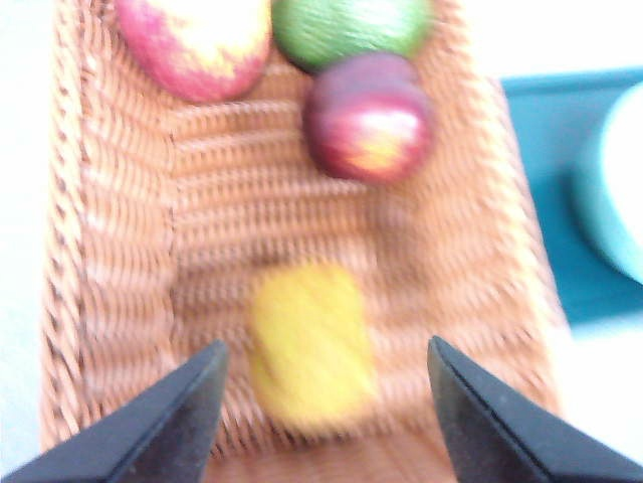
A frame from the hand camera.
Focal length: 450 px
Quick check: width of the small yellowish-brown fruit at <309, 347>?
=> about 51 mm
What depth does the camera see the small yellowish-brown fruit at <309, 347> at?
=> about 179 mm
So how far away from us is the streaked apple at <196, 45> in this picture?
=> about 204 mm
